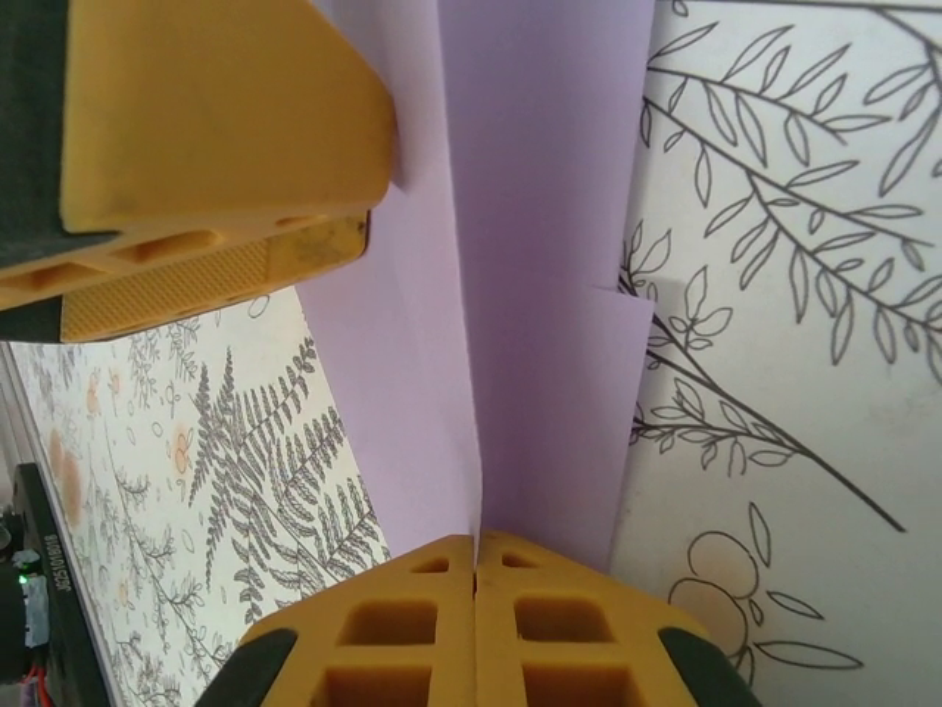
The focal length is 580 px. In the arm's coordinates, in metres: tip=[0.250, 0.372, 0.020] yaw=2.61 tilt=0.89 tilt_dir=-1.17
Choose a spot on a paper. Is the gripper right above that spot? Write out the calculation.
Paper: at (545, 221)
Where the gripper would land: (499, 555)
Gap right in the picture ≈ 0.015 m
Gap up in the picture ≈ 0.053 m
Picture right, in the arm's axes = (cos(yaw), sin(yaw)) = (cos(2.61), sin(2.61)) = (-0.862, 0.507)
Picture up, in the arm's axes = (-sin(yaw), cos(yaw)) = (-0.507, -0.862)
Move = gap right × picture right + gap up × picture up = 0.015 × (-0.862, 0.507) + 0.053 × (-0.507, -0.862) = (-0.040, -0.038) m
Target = tip + move = (0.250, 0.372) + (-0.040, -0.038) = (0.210, 0.334) m
Distance to move = √((-0.040)² + (-0.038)²) = 0.055 m
Lined up (within 0.02 m)? 0.055 ≥ 0.02, so no
